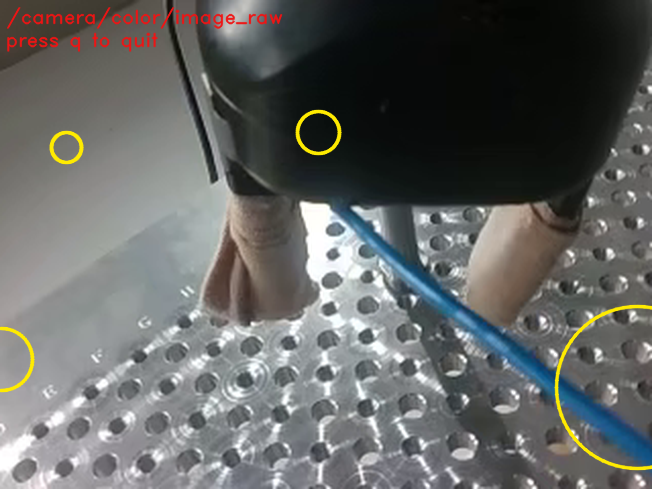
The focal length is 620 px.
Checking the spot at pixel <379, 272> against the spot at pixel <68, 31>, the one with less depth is the spot at pixel <379, 272>.
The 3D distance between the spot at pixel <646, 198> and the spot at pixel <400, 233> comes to 10.1 centimeters.
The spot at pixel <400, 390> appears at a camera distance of 19.8 centimeters.
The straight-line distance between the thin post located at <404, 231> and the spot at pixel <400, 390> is 5.3 centimeters.
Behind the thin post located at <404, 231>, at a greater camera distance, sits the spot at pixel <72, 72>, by 181.2 centimeters.
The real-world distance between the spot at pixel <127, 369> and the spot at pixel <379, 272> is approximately 9.9 centimeters.
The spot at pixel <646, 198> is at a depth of 23.3 centimeters.
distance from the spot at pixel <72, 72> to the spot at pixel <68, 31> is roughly 33.7 centimeters
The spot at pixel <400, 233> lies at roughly 21.1 centimeters from the camera.
